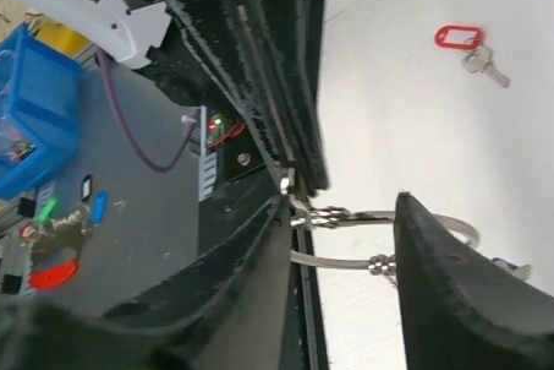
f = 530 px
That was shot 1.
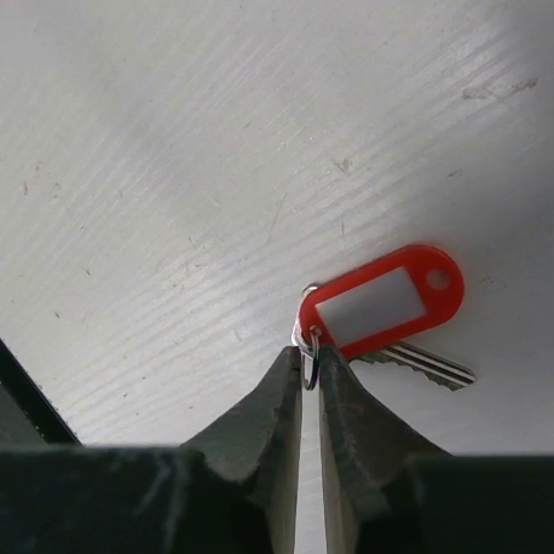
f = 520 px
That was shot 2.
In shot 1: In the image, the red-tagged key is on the right.
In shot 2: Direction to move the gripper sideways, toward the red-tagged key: right.
